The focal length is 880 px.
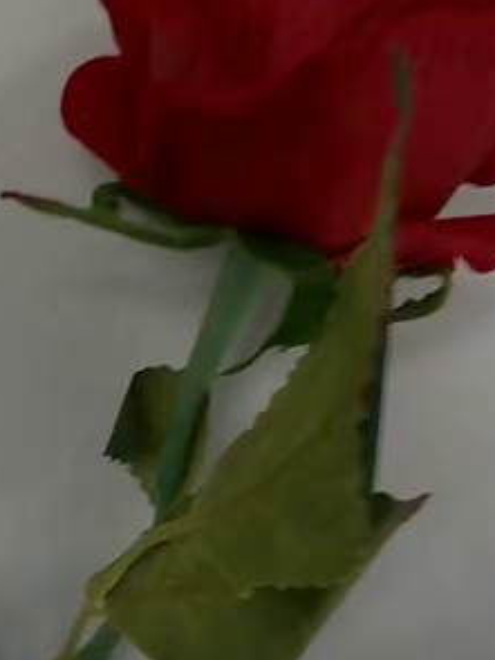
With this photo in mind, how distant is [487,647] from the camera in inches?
7.68

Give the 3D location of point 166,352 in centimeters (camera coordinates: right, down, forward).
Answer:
(-1.6, 0.4, 17.5)

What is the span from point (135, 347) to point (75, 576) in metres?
0.045

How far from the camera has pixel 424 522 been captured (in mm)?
191

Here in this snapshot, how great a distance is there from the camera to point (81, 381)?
17.0 centimetres

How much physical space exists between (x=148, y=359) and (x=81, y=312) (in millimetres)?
16

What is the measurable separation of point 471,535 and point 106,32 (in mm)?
129

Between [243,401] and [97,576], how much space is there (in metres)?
0.043

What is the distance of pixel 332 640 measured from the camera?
7.30 inches

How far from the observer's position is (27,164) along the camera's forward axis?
0.166m

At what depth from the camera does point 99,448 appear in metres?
0.171

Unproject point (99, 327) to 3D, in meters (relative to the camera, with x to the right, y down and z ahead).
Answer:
(-0.029, -0.001, 0.171)

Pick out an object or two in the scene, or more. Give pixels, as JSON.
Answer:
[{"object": "bloom", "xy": [325, 61]}]

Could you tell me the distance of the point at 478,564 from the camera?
0.194m

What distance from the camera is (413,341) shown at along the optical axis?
0.623 feet
